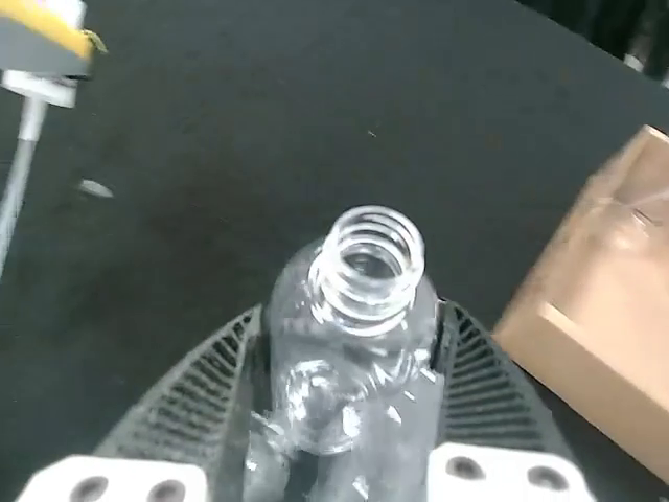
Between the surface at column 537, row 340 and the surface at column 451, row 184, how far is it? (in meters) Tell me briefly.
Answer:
Just about 0.100 meters.
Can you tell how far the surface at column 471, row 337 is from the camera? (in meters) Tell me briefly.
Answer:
Looks like 0.113 meters.
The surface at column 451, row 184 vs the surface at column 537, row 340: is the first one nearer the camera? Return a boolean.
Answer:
false
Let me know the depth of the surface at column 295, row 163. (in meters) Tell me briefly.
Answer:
Somewhere near 0.270 meters.
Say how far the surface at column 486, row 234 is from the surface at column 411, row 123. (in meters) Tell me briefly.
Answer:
About 0.081 meters.
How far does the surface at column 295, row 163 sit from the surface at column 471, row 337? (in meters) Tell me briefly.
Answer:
It's about 0.179 meters.
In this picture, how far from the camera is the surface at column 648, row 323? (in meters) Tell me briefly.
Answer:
Roughly 0.268 meters from the viewpoint.
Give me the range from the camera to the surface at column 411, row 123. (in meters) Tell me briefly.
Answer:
Depth: 0.290 meters.
